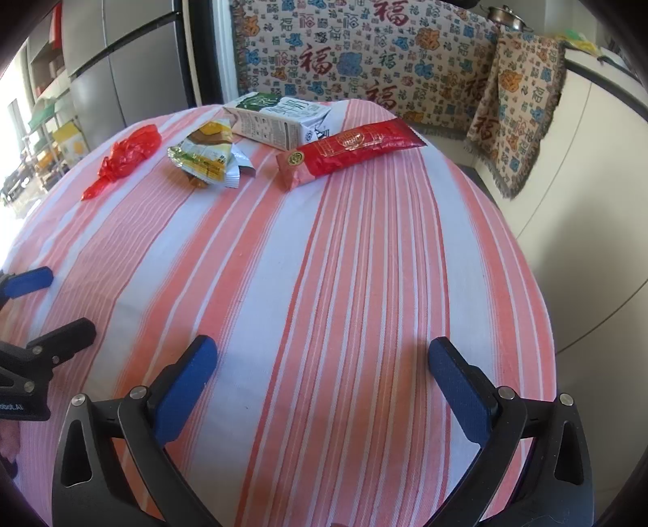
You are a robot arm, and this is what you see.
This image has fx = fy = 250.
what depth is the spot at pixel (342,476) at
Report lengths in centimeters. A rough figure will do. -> 7 cm
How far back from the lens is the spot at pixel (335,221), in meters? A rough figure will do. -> 0.15 m
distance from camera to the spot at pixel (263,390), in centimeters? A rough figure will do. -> 10 cm
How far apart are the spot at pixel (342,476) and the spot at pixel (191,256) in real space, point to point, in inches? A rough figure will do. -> 6 in
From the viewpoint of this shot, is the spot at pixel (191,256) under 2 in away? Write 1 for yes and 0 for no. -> 0
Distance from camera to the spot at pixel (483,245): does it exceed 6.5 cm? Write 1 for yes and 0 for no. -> 1
